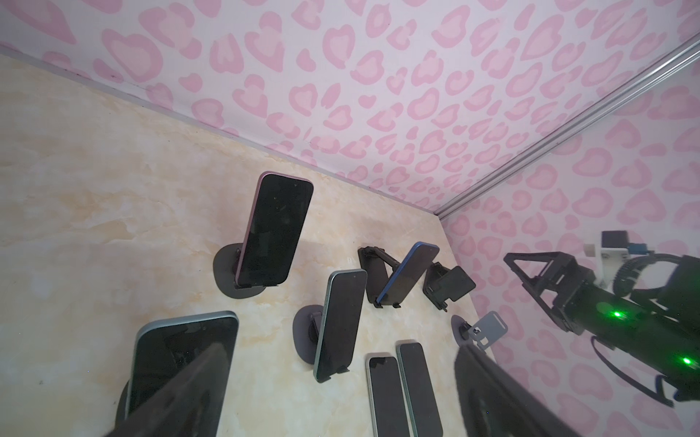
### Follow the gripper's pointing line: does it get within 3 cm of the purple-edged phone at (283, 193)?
no

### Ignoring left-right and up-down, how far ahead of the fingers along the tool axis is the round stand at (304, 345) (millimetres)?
193 mm

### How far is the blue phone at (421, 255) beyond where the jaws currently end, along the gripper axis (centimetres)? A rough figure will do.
31 cm

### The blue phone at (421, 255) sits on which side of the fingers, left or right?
right

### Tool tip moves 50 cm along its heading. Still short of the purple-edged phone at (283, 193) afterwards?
no

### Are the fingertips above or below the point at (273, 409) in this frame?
above

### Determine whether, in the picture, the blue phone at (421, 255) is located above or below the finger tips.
above

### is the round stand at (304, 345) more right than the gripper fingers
no

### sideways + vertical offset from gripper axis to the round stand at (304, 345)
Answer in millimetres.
51 mm to the left; 243 mm down

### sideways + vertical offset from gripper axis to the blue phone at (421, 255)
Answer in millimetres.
152 mm to the right; 169 mm down

